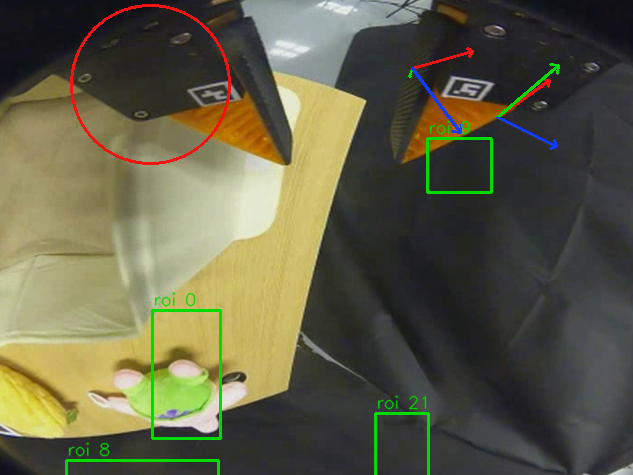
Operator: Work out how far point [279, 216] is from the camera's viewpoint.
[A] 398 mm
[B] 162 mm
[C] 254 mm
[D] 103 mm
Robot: A
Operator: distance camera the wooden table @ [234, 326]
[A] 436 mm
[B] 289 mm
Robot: A
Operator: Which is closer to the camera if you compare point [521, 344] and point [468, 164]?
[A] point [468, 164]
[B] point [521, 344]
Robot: B
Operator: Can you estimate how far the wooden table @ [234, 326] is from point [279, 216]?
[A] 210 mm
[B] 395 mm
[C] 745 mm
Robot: A
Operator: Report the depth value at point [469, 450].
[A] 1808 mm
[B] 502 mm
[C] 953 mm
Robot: B
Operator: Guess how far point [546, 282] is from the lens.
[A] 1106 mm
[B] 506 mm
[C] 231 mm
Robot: B
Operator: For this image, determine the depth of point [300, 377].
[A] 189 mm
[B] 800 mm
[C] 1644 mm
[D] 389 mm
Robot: B
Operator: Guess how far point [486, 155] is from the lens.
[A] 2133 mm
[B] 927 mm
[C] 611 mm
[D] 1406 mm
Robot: C
